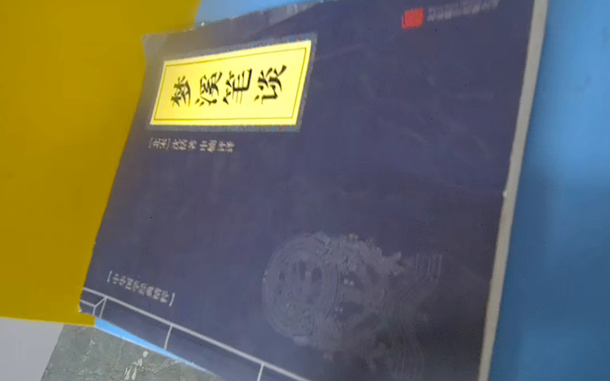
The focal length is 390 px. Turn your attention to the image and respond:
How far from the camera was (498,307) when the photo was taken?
3.48 inches

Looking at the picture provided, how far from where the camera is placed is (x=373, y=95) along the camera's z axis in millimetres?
123

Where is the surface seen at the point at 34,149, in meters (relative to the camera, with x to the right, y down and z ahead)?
(-0.110, -0.015, 0.186)

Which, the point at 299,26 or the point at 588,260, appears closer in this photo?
the point at 588,260

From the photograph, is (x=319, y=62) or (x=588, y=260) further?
(x=319, y=62)

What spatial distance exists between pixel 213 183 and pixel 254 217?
0.03 meters

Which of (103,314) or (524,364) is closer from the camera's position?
(524,364)

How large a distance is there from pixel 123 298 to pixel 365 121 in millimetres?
127

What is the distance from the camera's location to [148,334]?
0.16m

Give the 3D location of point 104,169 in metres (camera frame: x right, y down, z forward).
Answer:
(-0.093, -0.008, 0.206)

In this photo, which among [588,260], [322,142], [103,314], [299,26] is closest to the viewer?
[588,260]

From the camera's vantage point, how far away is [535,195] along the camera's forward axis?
102 mm

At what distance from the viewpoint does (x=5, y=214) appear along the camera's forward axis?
0.18 metres

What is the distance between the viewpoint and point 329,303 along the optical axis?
11.2 cm

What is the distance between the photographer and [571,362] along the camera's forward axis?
0.08 metres

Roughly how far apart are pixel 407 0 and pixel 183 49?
0.387 ft

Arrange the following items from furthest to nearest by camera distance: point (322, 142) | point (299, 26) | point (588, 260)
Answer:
point (299, 26), point (322, 142), point (588, 260)

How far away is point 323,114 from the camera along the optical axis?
13.4cm

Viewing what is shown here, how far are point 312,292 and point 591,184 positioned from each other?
83mm

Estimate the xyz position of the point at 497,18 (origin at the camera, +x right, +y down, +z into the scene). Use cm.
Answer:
(5.3, -4.4, 10.4)

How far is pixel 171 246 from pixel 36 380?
18.62 inches

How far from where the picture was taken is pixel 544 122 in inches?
4.24

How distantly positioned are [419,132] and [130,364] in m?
0.41
